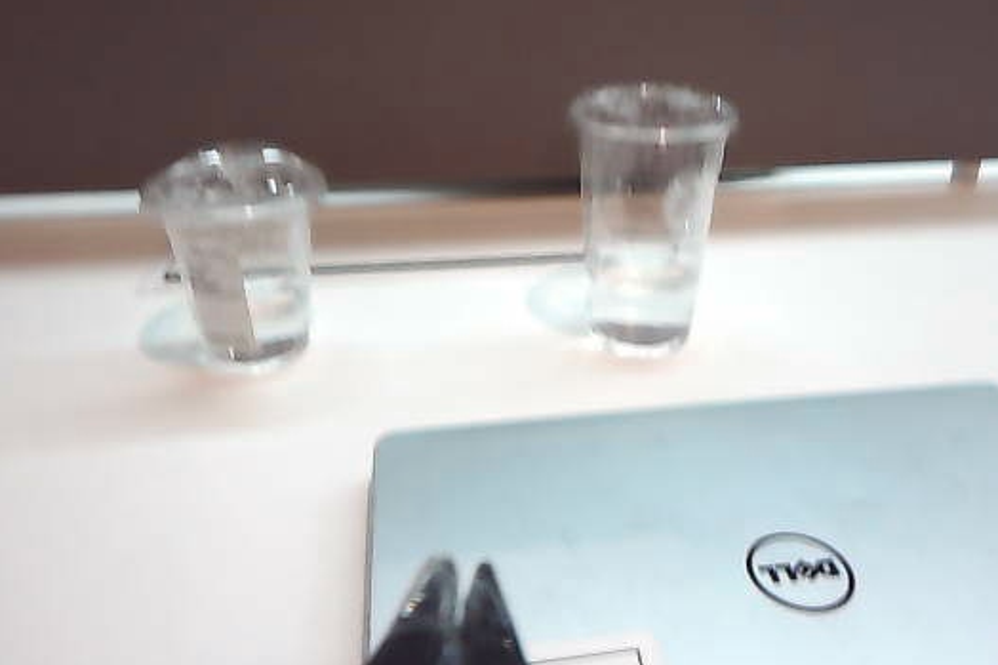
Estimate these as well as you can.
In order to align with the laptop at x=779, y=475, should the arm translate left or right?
right
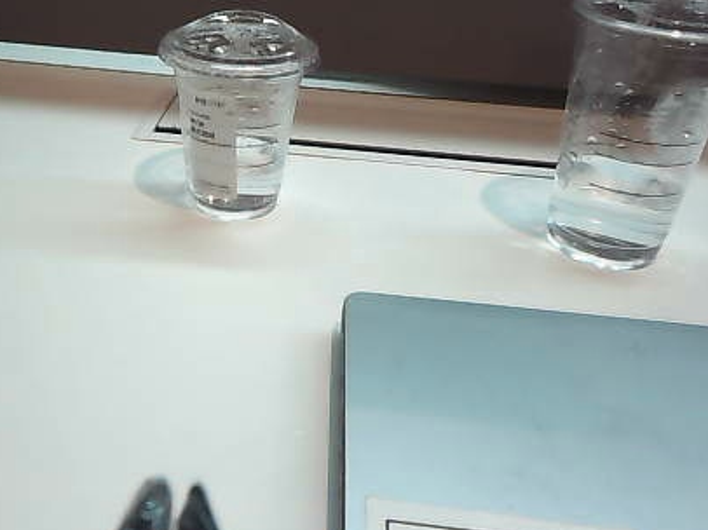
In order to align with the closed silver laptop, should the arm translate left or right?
right
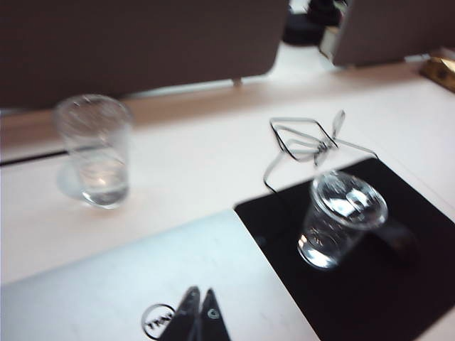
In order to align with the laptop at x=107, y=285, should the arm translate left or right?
left
